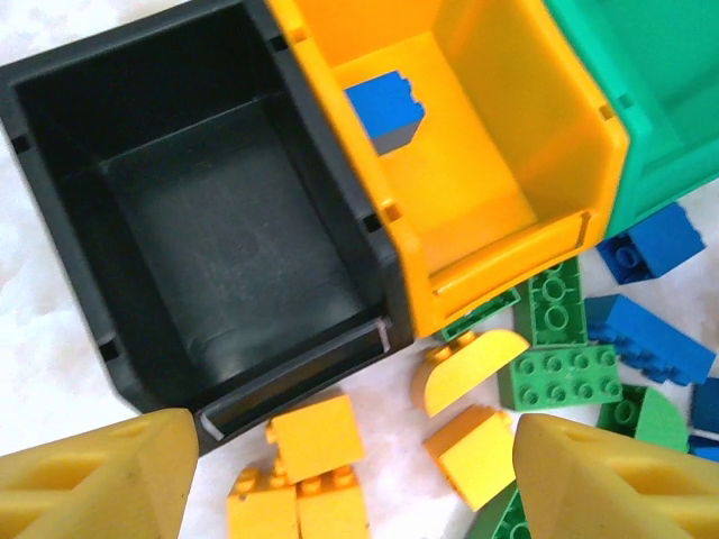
Operator: If you stuck a marker halfway between the green brick @ 580,375 and the yellow brick @ 470,448, which side of the marker would the green brick @ 580,375 be on, left or right?
A. right
B. left
Robot: A. right
Operator: If a line-scan sensor read this frame column by column starting from the left edge, which would it capture first, the yellow brick @ 470,448 or the green brick @ 580,375?
A. the yellow brick
B. the green brick
Robot: A. the yellow brick
Operator: For someone behind the camera facing the same way, is the blue brick @ 649,345 on their left-hand side?
A. yes
B. no
Robot: B. no
